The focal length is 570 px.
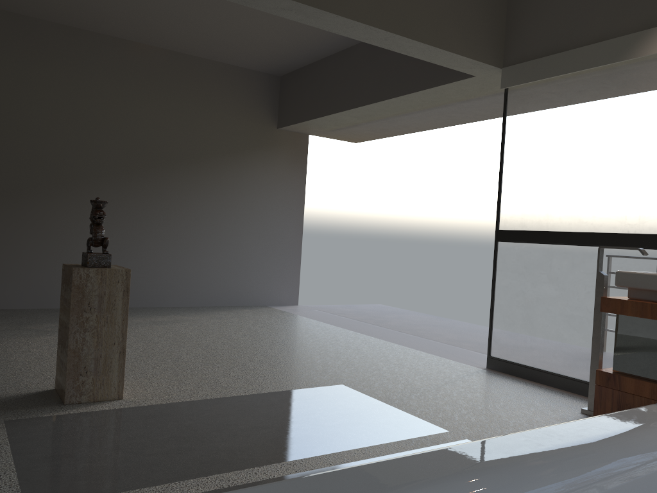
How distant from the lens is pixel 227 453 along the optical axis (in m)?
2.39

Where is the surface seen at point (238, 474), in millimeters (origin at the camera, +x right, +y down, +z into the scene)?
(-345, 901, 2192)

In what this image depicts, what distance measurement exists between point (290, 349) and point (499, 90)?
113 inches

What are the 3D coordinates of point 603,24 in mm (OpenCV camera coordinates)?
(1790, -1410, 3703)

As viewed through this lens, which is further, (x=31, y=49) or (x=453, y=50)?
(x=31, y=49)

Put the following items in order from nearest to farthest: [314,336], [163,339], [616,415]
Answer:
[616,415], [163,339], [314,336]

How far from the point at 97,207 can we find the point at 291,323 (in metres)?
3.33

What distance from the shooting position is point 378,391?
11.6ft

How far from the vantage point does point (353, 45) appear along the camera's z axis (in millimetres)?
6074

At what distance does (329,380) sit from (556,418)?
1.39 m

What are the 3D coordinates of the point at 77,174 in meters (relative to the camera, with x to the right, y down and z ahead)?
(-2.70, -0.71, 6.13)

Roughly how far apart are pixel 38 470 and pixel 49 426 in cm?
50

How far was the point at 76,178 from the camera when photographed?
6.12m

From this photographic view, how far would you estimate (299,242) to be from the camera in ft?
25.2

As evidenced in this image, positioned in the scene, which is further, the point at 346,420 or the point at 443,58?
the point at 443,58

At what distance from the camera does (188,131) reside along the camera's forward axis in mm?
6784

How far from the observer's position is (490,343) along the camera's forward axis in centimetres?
442

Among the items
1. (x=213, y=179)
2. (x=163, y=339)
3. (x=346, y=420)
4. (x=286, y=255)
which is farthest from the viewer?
(x=286, y=255)

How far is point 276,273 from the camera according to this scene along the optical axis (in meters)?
7.51

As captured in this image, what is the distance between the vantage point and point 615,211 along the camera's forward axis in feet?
19.5

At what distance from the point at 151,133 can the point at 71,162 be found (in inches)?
36.7

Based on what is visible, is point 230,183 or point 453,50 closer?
point 453,50

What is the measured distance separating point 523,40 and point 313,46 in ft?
8.56
